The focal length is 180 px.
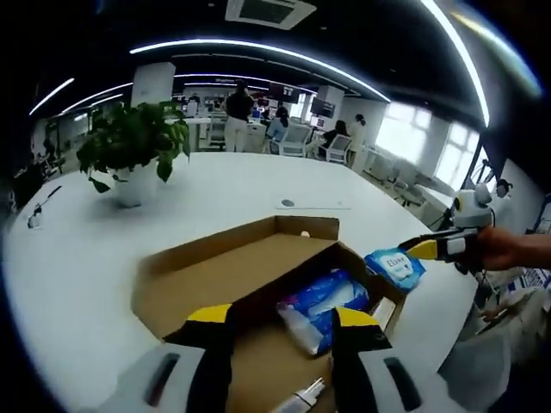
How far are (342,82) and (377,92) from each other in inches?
41.63

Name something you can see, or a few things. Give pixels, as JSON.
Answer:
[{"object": "potted plant", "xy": [133, 151]}]

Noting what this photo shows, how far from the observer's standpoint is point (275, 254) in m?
0.288

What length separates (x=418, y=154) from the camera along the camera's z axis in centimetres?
330.5

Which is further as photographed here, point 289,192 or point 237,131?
point 237,131

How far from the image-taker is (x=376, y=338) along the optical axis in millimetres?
66

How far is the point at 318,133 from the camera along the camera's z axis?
10.297 feet

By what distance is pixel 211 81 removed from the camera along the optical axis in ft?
13.543

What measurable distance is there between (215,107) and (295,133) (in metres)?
3.820

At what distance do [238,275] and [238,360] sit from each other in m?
0.119

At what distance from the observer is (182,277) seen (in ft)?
0.785

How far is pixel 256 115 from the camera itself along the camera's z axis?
14.313 ft

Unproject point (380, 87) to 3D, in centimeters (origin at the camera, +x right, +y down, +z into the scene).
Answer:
(265.9, -375.4, 334.8)

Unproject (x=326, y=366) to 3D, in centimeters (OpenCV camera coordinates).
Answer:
(6.1, 20.2, 19.3)

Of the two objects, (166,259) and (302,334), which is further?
(166,259)

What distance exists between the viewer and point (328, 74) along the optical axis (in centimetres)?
357.9

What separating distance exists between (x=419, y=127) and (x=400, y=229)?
14.984 ft

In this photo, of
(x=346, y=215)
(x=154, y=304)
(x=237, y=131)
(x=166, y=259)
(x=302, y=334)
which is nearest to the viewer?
(x=154, y=304)
